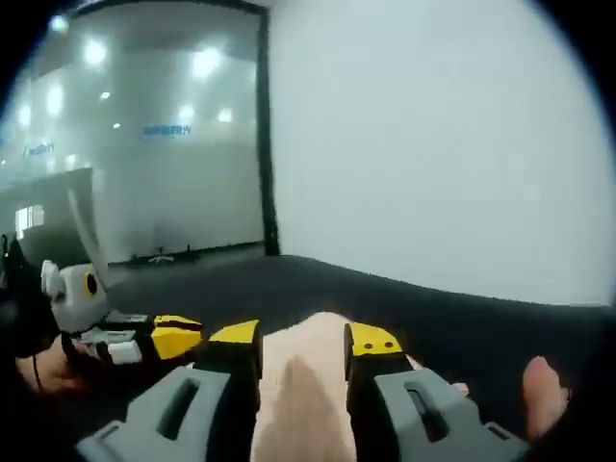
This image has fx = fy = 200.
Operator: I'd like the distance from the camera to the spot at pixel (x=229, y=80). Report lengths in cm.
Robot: Somewhere near 68.9 centimetres.
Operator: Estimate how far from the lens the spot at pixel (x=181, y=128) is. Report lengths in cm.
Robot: Maybe 60.5 centimetres.
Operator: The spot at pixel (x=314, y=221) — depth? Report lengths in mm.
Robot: I'd say 694 millimetres.
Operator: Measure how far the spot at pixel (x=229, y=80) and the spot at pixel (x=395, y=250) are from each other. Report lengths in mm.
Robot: Around 956 millimetres.
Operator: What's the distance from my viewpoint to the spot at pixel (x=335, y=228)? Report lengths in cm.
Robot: 62.1 centimetres.
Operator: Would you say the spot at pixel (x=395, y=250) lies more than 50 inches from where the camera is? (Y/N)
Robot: N.
